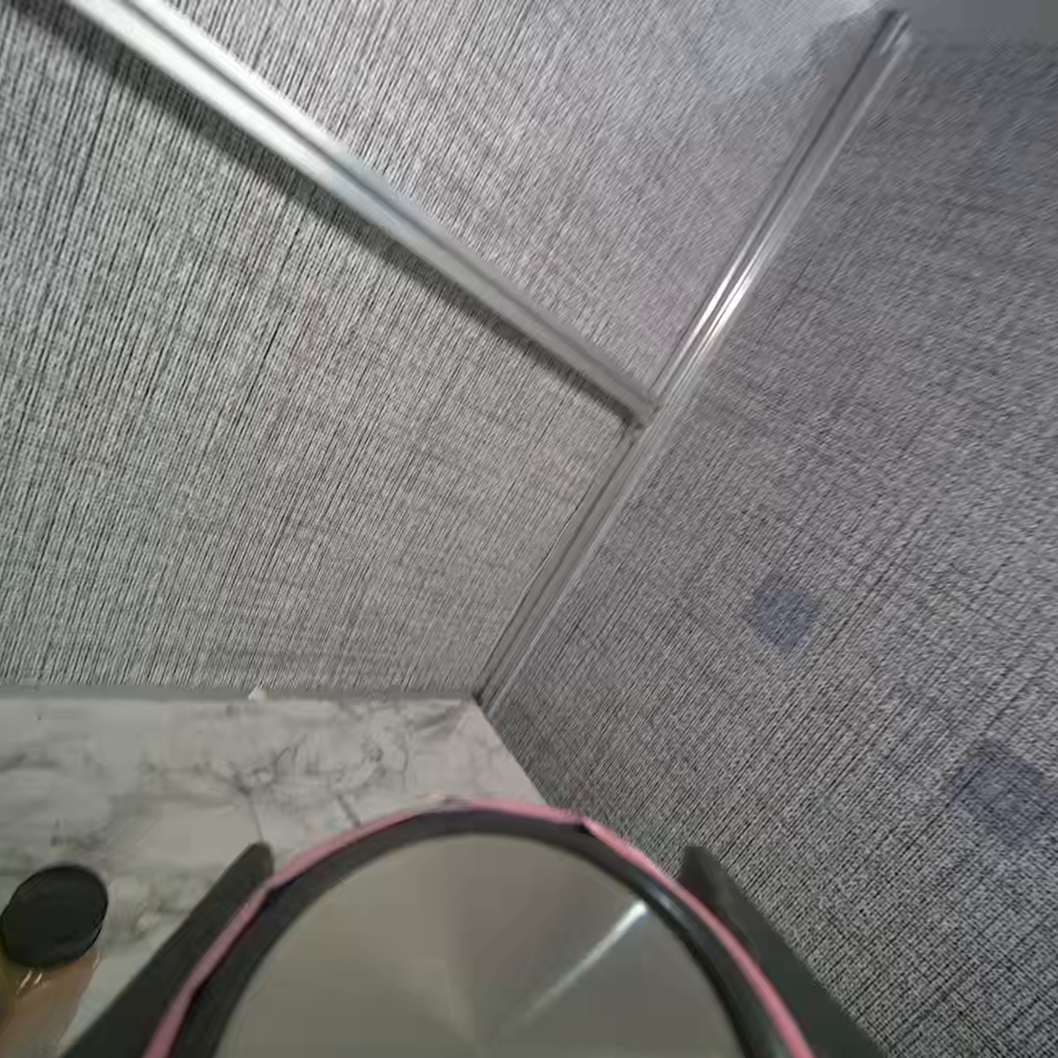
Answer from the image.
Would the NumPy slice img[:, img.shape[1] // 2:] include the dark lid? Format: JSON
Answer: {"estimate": "no"}
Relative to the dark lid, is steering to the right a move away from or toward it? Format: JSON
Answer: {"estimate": "away from"}
